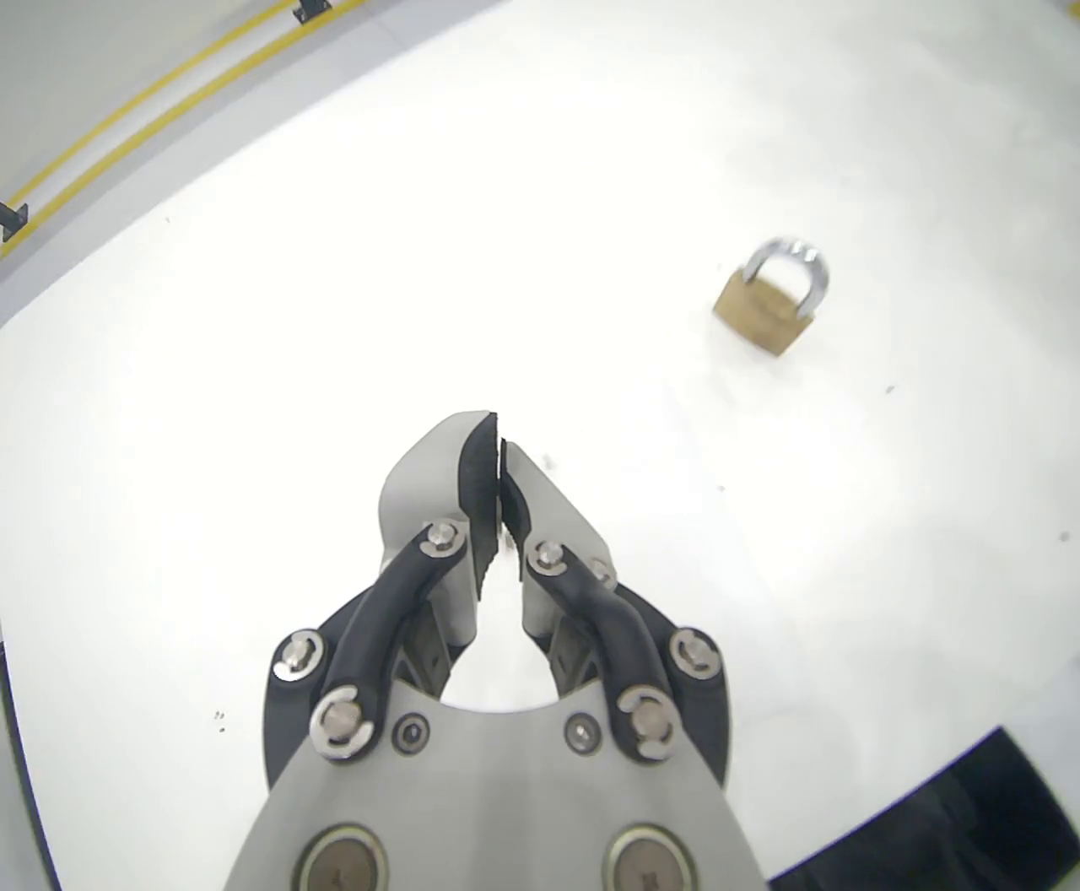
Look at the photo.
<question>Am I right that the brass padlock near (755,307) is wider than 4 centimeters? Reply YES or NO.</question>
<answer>YES</answer>
